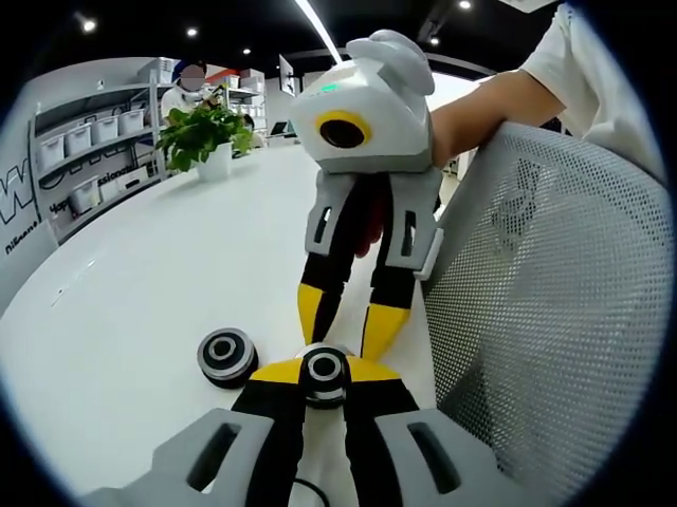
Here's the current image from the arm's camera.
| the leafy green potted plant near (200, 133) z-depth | 56.3cm |
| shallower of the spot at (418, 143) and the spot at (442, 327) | the spot at (418, 143) |
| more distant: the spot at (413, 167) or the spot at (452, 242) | the spot at (452, 242) |
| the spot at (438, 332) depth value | 17.9cm |
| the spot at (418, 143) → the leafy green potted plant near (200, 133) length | 76.1cm |
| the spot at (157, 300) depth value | 19.1cm |
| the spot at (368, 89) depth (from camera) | 7.1cm |
